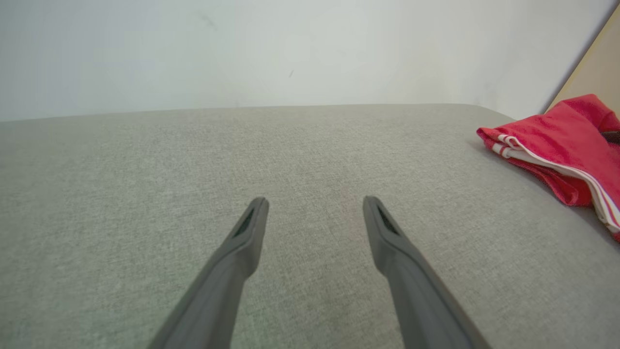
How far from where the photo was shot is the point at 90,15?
1.167ft

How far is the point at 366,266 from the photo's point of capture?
0.442ft

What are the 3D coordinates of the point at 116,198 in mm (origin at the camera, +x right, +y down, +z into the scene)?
(-126, 21, 154)

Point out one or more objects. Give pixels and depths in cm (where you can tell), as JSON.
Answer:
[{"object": "garment", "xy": [551, 140], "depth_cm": 25.3}, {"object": "tan panel", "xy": [595, 68]}]

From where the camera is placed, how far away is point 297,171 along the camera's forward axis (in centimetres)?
19.9

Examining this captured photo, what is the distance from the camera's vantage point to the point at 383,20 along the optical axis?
547 millimetres

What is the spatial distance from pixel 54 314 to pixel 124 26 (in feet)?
1.494

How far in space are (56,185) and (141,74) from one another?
35.1 centimetres

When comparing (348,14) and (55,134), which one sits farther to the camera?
(348,14)

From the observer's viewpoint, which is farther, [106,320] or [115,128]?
[115,128]

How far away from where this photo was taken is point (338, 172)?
0.204m

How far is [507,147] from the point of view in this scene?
26.1 cm

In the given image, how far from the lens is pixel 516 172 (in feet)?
0.831

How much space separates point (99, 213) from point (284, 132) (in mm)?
169

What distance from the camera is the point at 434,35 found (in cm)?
62.2

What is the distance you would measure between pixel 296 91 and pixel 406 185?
0.431m

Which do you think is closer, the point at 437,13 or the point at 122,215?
the point at 122,215

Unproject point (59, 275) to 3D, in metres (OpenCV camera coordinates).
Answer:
(-0.121, 0.053, 0.110)
